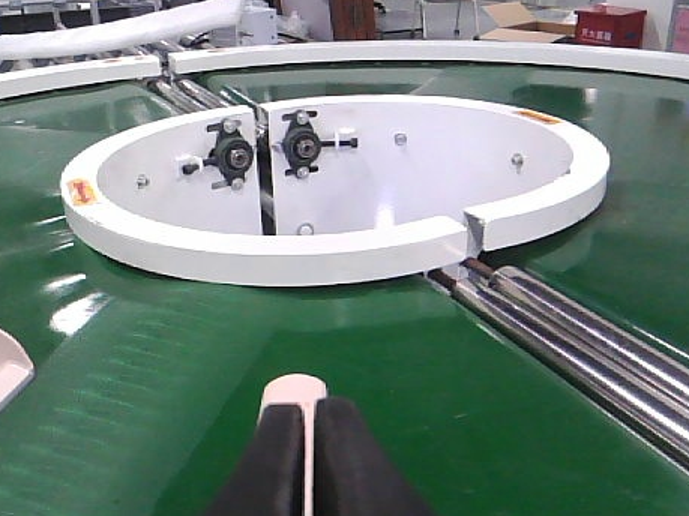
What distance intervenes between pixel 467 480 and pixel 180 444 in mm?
179

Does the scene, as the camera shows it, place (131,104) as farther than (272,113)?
Yes

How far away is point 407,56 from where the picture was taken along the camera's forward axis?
65.72 inches

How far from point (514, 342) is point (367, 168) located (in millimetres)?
648

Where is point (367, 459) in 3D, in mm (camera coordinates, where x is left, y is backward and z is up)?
(-3, -99, -27)

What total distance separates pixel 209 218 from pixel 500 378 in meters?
0.668

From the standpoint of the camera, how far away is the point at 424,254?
672 mm

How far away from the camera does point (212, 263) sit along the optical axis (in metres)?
0.657

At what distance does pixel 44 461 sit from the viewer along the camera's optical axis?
0.455 metres

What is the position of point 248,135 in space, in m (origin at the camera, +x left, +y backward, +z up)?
(0.145, -1.119, 0.186)

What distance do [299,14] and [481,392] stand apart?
6.594 ft

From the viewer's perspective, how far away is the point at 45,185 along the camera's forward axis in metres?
0.935

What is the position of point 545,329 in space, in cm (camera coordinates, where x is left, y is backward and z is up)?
(-15.9, -59.8, -5.7)

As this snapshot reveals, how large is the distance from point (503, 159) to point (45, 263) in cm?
65.0

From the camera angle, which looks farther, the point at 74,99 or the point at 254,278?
the point at 74,99

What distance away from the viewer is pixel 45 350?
0.573 metres

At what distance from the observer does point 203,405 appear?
0.505 m

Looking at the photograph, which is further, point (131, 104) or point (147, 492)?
point (131, 104)

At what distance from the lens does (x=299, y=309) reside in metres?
0.627

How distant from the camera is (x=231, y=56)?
1.629 m

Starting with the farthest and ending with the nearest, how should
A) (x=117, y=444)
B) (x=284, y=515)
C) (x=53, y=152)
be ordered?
(x=53, y=152), (x=117, y=444), (x=284, y=515)

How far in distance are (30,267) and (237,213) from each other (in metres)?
0.466

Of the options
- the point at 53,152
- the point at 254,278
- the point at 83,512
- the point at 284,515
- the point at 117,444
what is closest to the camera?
the point at 284,515
